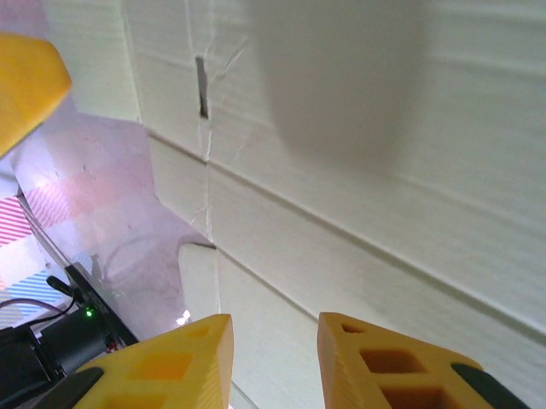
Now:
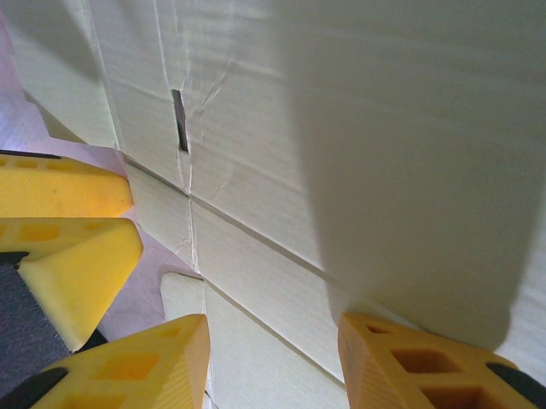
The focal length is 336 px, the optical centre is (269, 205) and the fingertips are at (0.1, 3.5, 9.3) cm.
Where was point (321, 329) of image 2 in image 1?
[328, 286]
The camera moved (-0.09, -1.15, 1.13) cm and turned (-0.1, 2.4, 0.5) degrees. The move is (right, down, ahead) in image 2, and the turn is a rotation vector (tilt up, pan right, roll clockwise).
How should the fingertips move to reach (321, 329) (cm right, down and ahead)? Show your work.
Same point in image 1: (328, 286)
Lens distortion: small
Without the rotation = (328, 286) rotated by (0.1, -2.4, -0.5) degrees = (314, 284)
Parallax in y = 284 - 329 = -45 px
Pixels from centre = 284 - 205 = 79 px
Depth = (focal length * move down - pixels from centre * move ahead) / parallax = (336 * (-1.15) - 79 * 1.13) / (-45) = (-386.4 - 89.27) / (-45) = -475.67 / (-45) = 10.6 cm
Right of the camera = (x - centre x) * depth / focal length = (321 - 269) * 10.6 / 336 = 1.6 cm
Down from the camera = (y - centre y) * depth / focal length = (329 - 205) * 10.6 / 336 = 3.9 cm
Offset = (right, down, depth) - fingertips = (1.6, 3.9, 10.6) - (0.1, 3.5, 9.3) = (1.5, 0.4, 1.3) cm
Between the fingers? maybe
